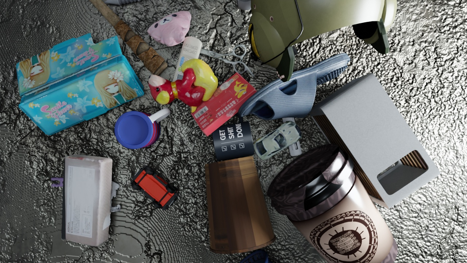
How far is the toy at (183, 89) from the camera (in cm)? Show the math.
Endpoints: (155, 100), (215, 75)
True span: about 13.3 cm
Apparent span = sqrt((215 - 155)^2 + (100 - 75)^2) = 65 px
Focal length: about 330 px
Depth = focal length * true span / apparent span = 330 * 13.3 / 65 = 67.5 cm
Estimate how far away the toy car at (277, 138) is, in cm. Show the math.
Endpoints: (255, 153), (298, 127)
True span: about 10.4 cm
Apparent span = sqrt((298 - 255)^2 + (153 - 127)^2) = 50 px
Depth = focal length * true span / apparent span = 330 * 10.4 / 50 = 68.6 cm
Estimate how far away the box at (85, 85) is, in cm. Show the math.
Endpoints: (19, 107), (126, 57)
True span: about 24.0 cm
Apparent span = sqrt((126 - 19)^2 + (107 - 57)^2) = 118 px
Depth = focal length * true span / apparent span = 330 * 24.0 / 118 = 67.1 cm
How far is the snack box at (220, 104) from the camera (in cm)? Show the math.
Endpoints: (199, 127), (247, 81)
True span: about 13.6 cm
Apparent span = sqrt((247 - 199)^2 + (127 - 81)^2) = 66 px
Depth = focal length * true span / apparent span = 330 * 13.6 / 66 = 68.0 cm
